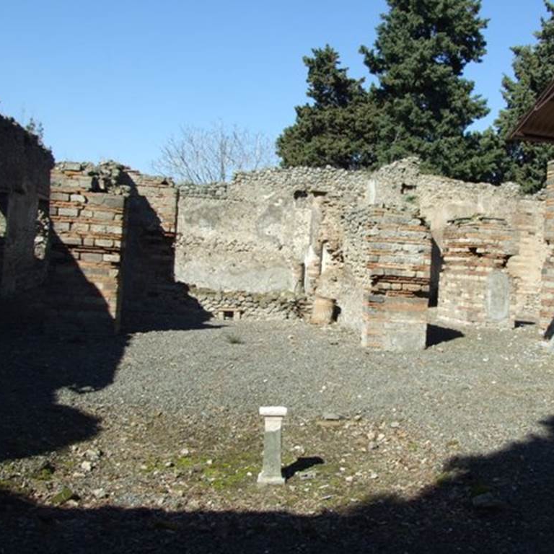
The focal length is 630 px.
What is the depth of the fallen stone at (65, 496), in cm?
422.5
